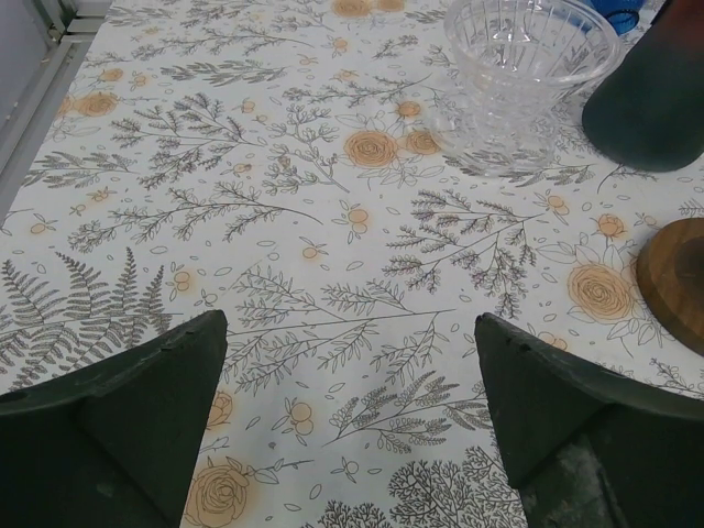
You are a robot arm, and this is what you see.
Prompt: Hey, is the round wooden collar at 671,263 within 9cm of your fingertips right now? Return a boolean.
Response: false

